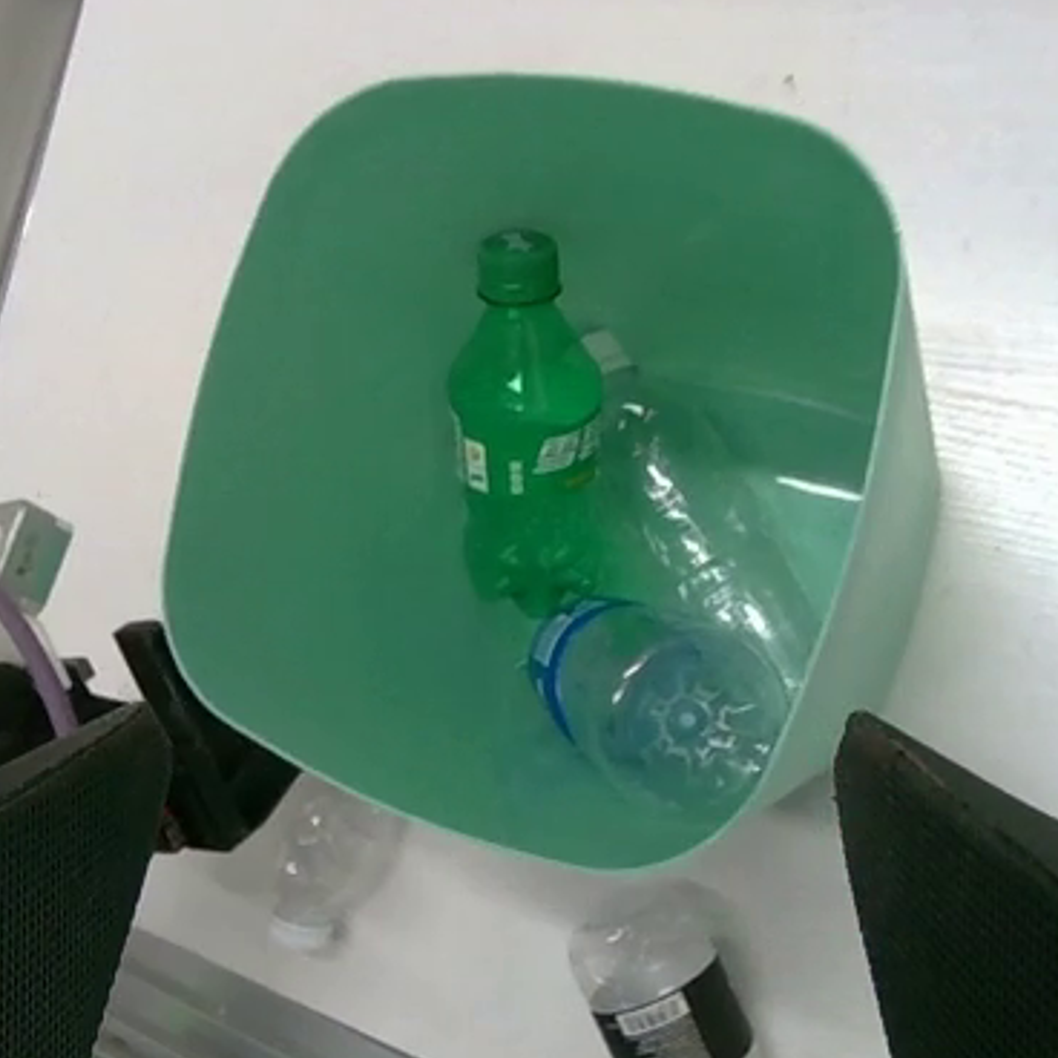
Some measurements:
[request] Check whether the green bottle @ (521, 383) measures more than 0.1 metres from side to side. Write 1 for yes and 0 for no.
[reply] 0
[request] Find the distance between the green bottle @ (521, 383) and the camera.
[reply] 429 millimetres
